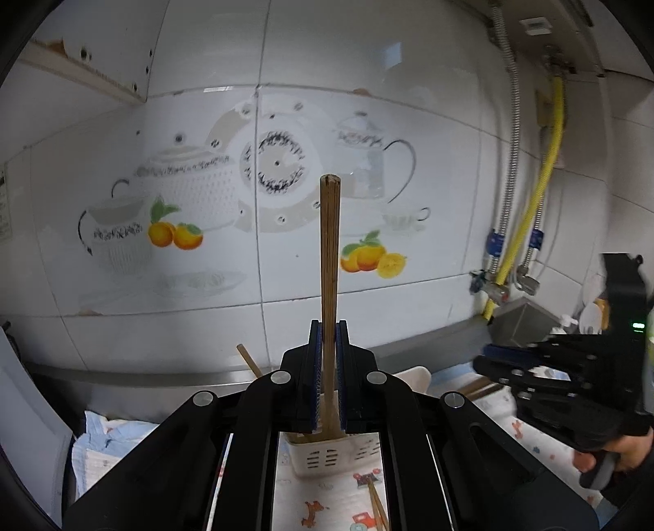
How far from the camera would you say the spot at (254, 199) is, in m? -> 0.252 m.
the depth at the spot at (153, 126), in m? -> 0.183 m.
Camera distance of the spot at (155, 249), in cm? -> 23.2 cm.
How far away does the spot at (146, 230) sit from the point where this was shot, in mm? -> 220 mm.
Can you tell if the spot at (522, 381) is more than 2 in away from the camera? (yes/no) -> Yes.
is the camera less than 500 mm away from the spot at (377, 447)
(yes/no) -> Yes.
